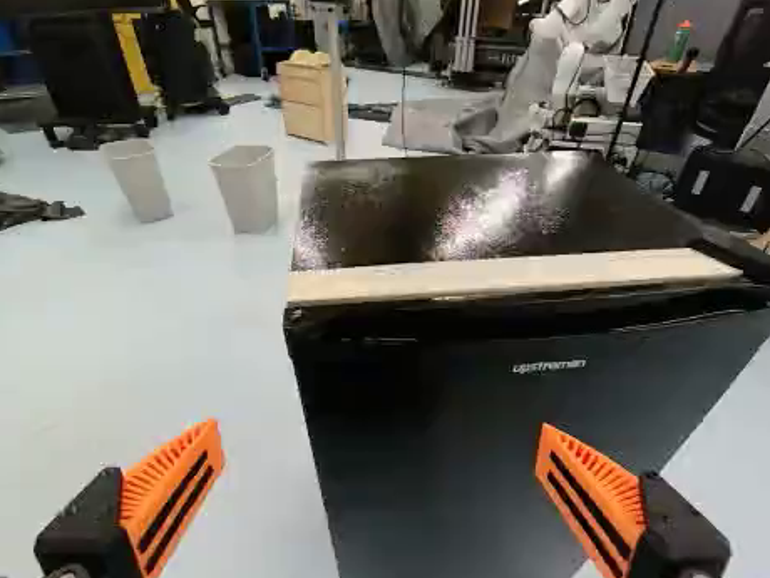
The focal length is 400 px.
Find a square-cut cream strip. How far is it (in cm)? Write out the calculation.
Position in the image: (630, 268)
Endpoints: (289, 288), (724, 264)
Size in the image = sqrt((724 - 289)**2 + (288 - 264)**2) = 436 px
Real size ~ 42.4 cm
Depth = focal length * real size / size in the image = 400 * 42.4 / 436 = 38.9 cm
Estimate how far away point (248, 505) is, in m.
1.037
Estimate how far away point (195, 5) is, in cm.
473.5
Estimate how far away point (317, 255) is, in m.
0.406
